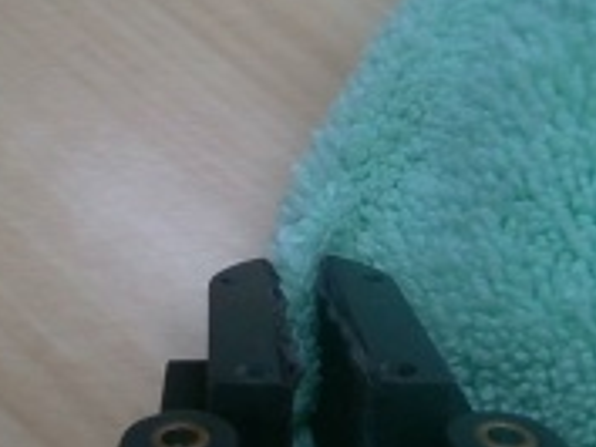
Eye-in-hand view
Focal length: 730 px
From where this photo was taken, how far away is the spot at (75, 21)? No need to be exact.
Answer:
15 cm
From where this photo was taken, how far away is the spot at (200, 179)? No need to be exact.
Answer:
13 cm
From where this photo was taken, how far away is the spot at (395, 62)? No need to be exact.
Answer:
12 cm
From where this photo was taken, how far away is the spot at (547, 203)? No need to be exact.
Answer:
11 cm
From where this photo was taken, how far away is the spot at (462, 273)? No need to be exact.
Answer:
11 cm
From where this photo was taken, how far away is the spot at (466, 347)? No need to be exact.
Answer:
10 cm
